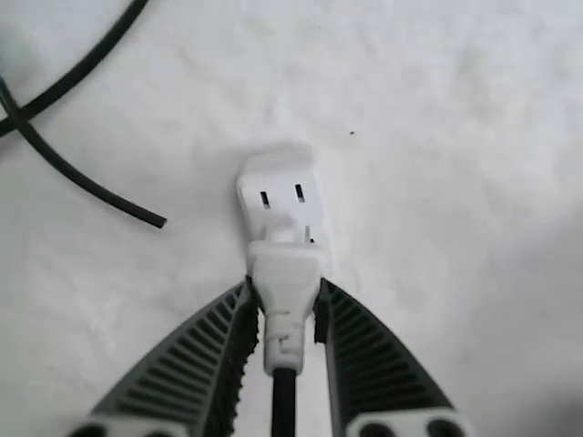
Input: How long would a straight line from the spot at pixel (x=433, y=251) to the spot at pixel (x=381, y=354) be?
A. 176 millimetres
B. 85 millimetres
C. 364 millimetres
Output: B. 85 millimetres
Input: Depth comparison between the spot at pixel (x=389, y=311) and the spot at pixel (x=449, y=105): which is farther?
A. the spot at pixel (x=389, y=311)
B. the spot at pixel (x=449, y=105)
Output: A. the spot at pixel (x=389, y=311)
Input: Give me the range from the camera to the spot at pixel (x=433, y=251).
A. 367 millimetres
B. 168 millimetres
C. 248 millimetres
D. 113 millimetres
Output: B. 168 millimetres
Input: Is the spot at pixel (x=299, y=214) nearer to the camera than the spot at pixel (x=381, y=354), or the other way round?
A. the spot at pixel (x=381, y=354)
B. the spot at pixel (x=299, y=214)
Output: A. the spot at pixel (x=381, y=354)
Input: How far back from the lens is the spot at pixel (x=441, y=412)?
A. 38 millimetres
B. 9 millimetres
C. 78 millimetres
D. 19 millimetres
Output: C. 78 millimetres
